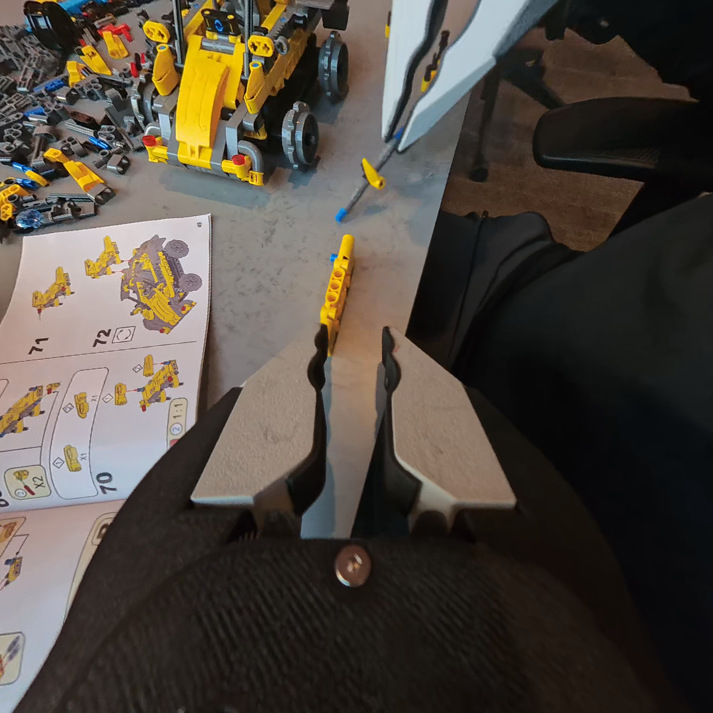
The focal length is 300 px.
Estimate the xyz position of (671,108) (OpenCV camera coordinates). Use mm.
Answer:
(299, -236, 284)

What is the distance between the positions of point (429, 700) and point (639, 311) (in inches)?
7.18

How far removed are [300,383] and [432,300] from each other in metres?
0.218

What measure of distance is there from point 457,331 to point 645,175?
23.4 cm

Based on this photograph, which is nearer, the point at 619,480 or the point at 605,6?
the point at 619,480

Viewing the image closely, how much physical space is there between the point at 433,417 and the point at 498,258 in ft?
0.862

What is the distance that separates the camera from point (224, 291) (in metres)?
0.196

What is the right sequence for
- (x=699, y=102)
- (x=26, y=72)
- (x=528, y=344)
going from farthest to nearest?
(x=699, y=102)
(x=26, y=72)
(x=528, y=344)

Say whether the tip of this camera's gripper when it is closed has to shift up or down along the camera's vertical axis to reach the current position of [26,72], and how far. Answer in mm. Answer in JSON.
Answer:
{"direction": "up", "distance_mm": 230}

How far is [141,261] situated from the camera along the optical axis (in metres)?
0.202

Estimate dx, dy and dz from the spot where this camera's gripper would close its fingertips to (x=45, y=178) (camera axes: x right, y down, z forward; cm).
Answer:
(-23.4, -11.9, 7.3)

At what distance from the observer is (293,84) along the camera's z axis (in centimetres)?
22.6

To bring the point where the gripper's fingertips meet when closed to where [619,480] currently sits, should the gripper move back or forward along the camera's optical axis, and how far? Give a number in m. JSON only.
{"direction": "back", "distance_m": 0.019}

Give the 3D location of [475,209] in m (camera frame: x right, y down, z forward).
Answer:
(0.424, -0.527, 1.070)

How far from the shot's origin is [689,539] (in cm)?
11.4

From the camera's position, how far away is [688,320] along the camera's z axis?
0.128m

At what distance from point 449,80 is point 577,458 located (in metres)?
0.211

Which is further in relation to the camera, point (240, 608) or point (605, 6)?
point (605, 6)

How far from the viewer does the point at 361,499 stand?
0.515 ft

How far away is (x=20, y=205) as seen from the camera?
0.215 meters

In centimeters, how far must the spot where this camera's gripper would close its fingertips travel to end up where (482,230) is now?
23.6

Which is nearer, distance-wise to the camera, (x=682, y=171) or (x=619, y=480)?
(x=619, y=480)

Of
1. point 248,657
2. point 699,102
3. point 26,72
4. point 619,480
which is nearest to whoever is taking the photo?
point 248,657

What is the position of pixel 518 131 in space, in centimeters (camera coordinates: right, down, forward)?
(64.0, -89.0, 118.4)

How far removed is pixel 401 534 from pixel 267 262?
0.603 feet

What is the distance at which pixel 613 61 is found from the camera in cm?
131.4

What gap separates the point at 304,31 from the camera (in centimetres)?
22.0
